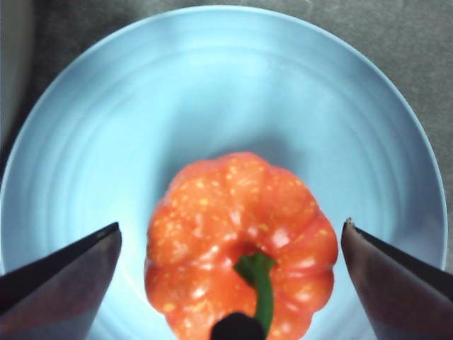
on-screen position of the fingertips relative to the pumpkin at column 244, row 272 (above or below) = above
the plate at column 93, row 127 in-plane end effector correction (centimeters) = left 7 and up 3
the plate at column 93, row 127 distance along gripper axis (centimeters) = 4
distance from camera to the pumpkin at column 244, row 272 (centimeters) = 10
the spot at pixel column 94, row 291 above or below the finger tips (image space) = below
